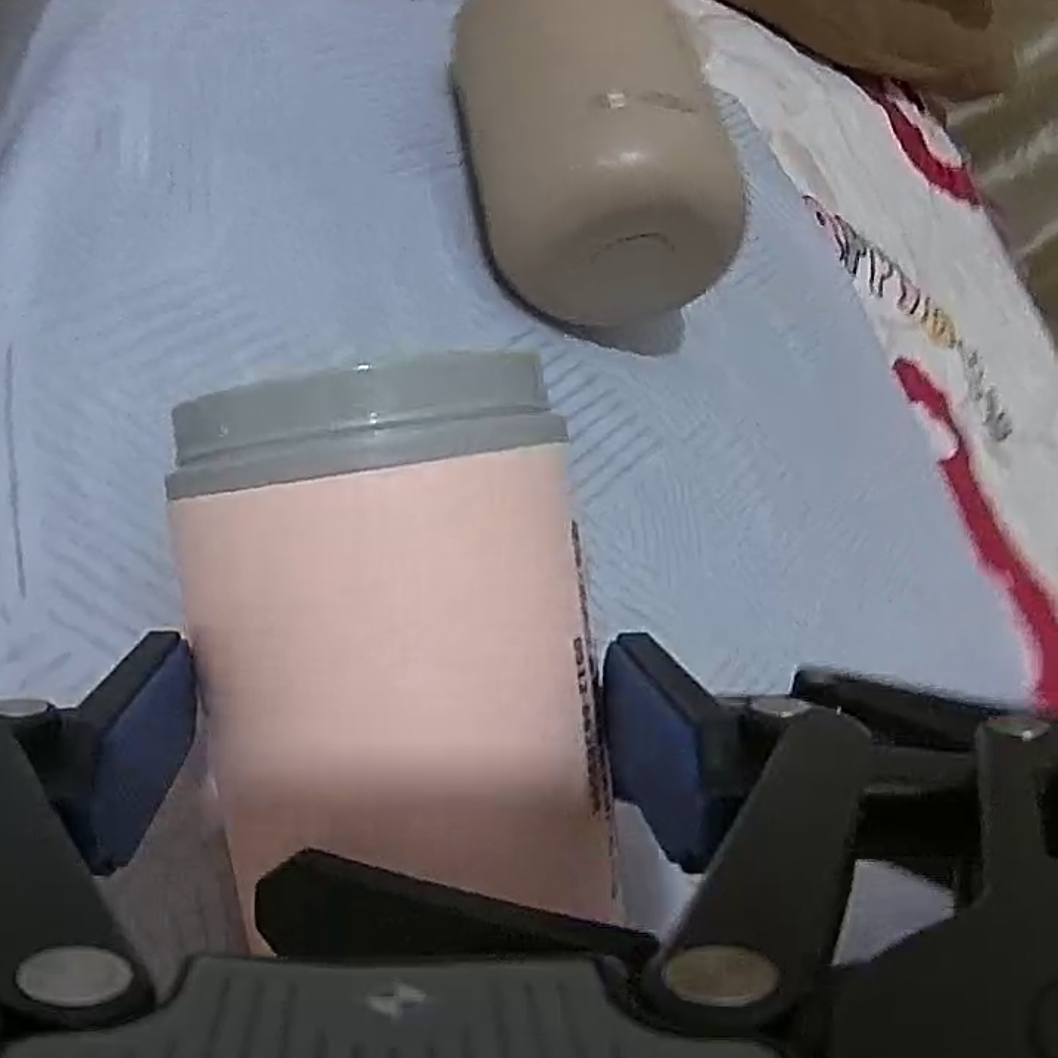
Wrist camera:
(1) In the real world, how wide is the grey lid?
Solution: That'd be about 1.3 cm.
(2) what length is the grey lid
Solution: About 4.9 cm, I think.
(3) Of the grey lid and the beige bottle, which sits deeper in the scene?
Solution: Probably the beige bottle.
